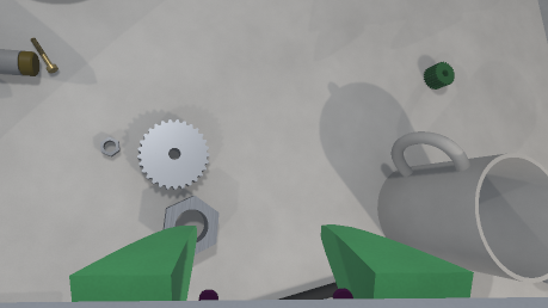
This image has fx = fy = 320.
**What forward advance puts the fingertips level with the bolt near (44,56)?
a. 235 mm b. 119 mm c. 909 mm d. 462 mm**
b.

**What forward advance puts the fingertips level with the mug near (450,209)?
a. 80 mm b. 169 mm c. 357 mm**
a.

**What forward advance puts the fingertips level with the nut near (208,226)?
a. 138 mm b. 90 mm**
b.

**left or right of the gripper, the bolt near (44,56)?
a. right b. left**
b.

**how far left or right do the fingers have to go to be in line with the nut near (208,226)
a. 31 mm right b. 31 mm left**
b.

